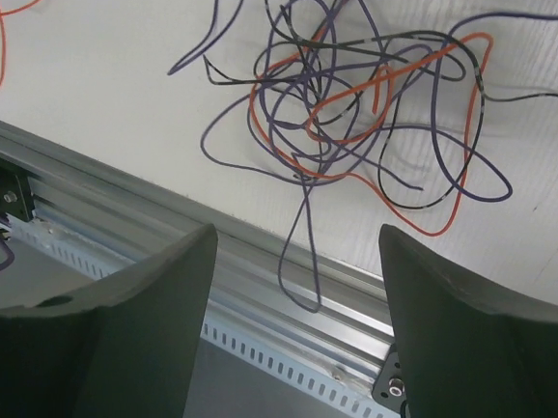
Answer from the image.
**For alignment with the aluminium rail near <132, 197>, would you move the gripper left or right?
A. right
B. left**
B.

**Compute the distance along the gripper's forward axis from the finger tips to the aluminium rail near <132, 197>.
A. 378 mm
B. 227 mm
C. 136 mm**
C.

